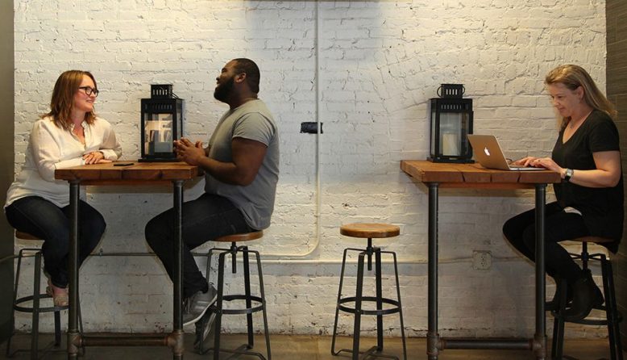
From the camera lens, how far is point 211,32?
4.54 metres

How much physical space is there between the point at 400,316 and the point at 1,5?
3.15 m

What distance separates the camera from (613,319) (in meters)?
3.74

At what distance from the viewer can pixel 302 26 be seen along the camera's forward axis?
4.52 m

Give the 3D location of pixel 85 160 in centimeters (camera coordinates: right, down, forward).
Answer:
(-127, -11, 391)

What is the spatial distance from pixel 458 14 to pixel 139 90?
212 centimetres

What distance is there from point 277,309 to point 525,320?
5.33 feet

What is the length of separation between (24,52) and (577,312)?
146 inches

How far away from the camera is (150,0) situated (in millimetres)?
4551

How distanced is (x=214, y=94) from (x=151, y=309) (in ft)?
5.10

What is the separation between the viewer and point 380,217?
4.57m

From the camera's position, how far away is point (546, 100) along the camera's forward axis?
4523 mm

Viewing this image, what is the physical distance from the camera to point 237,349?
425 cm

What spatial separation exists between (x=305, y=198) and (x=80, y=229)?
141 cm

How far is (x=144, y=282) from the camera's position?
464 cm

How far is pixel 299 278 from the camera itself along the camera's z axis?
4602mm

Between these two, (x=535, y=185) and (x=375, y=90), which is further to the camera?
(x=375, y=90)

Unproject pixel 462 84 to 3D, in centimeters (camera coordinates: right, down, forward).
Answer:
(95, -61, 450)

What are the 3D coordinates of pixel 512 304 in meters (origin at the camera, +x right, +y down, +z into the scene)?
(1.30, 0.81, 4.58)

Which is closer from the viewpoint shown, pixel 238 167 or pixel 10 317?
pixel 238 167

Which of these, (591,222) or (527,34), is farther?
(527,34)
